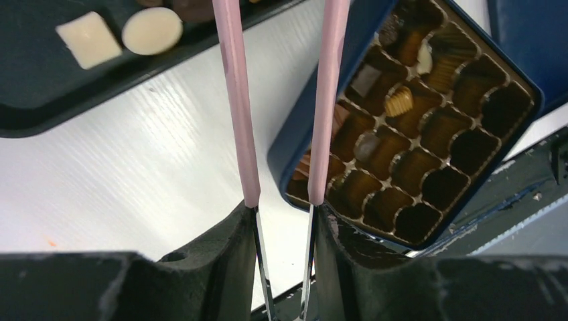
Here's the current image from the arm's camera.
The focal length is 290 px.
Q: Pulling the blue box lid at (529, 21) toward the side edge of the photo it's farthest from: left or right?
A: left
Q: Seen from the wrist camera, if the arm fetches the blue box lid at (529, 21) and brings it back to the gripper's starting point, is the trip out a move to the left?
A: no
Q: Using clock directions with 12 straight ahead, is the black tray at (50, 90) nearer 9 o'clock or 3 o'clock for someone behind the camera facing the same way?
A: 9 o'clock
